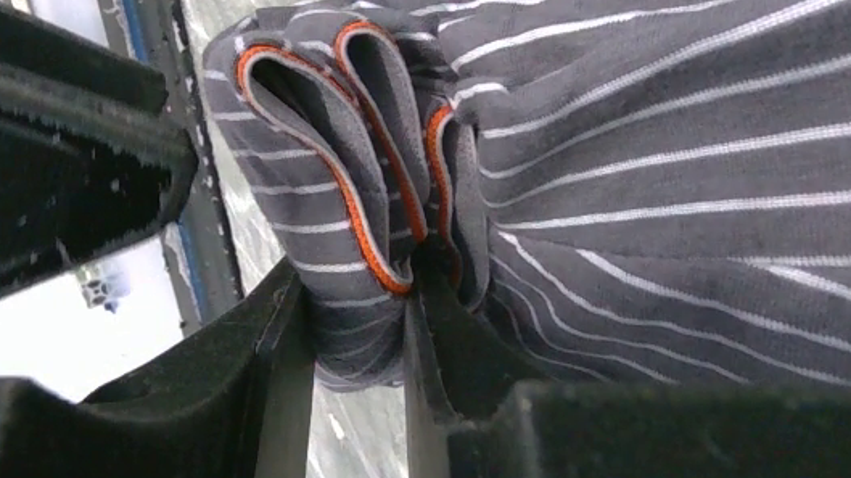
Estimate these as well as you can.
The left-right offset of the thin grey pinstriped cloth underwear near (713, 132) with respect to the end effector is 4.3 cm to the right.
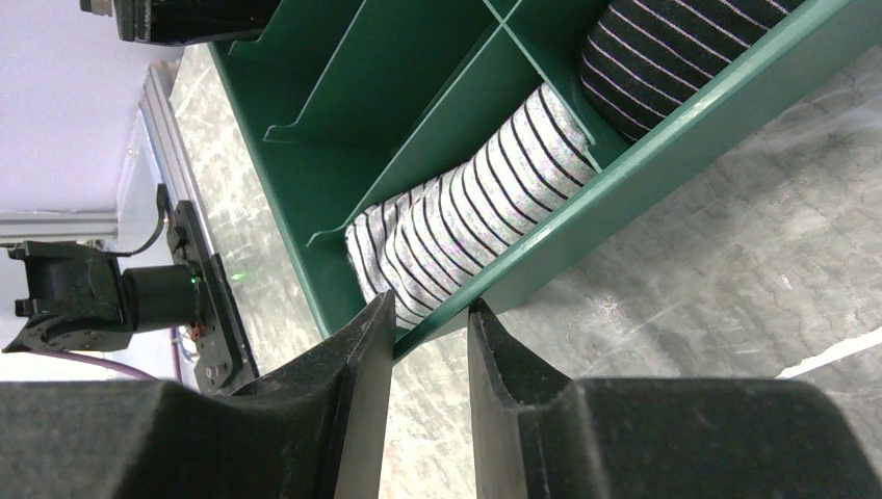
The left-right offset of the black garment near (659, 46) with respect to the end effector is 6.4 cm to the right.
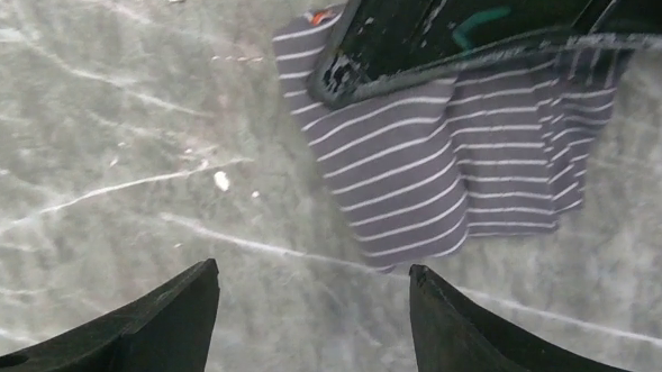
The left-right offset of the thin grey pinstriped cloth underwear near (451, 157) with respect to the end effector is 4.8 cm to the right.
